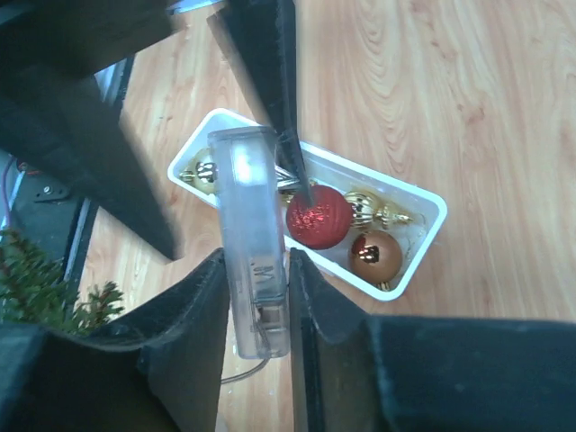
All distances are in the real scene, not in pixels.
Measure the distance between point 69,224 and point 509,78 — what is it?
55.8 centimetres

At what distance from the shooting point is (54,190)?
532 millimetres

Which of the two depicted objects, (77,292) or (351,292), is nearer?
(351,292)

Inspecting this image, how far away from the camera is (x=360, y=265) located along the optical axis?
33.7cm

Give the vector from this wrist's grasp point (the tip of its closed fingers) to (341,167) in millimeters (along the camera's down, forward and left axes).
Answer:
(-62, 211, -62)

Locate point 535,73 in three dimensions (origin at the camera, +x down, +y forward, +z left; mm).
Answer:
(-149, 410, -257)

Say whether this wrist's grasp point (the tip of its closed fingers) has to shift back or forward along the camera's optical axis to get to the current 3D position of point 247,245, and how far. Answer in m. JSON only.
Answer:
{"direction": "back", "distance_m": 0.023}

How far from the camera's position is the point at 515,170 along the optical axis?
0.38 meters

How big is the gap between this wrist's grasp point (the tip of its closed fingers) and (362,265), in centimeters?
20.4

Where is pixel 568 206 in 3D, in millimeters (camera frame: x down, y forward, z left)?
(-8, 350, -248)

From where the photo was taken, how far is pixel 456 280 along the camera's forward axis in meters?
0.35

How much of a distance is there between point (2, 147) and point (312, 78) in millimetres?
433

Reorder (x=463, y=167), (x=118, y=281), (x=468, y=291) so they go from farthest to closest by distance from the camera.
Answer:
(x=118, y=281) → (x=463, y=167) → (x=468, y=291)

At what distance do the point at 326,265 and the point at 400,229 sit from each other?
0.09 metres

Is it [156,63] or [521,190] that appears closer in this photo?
[521,190]

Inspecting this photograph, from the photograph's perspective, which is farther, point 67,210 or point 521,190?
point 67,210

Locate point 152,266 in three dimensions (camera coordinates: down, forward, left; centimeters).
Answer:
(5.9, 44.2, 15.8)

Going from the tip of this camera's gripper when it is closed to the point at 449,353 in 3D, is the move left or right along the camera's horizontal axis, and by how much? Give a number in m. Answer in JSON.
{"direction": "right", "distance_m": 0.026}

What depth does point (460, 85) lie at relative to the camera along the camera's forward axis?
428mm

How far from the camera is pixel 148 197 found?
14.1cm

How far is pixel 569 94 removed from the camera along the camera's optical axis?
15.39 inches

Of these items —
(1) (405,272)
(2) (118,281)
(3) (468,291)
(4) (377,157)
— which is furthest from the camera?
(2) (118,281)

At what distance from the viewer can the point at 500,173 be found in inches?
14.87

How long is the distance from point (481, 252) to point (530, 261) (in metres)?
0.04

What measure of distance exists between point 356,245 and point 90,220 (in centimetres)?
36.2

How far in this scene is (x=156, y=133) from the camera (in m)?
0.53

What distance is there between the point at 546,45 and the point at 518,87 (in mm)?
61
